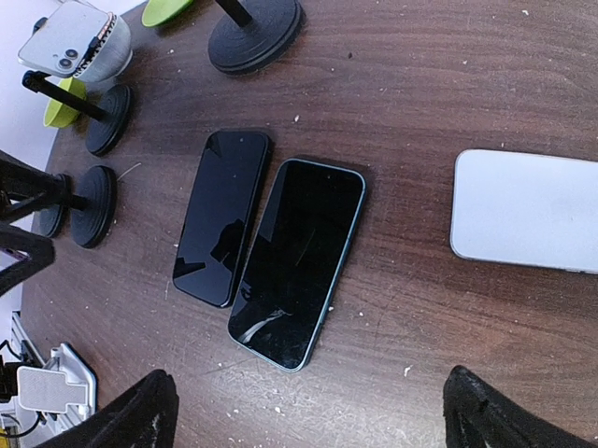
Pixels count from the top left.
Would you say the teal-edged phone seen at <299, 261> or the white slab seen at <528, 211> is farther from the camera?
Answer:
The teal-edged phone.
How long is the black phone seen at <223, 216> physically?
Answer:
0.148 m.
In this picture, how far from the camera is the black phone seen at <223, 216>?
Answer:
0.254 m.
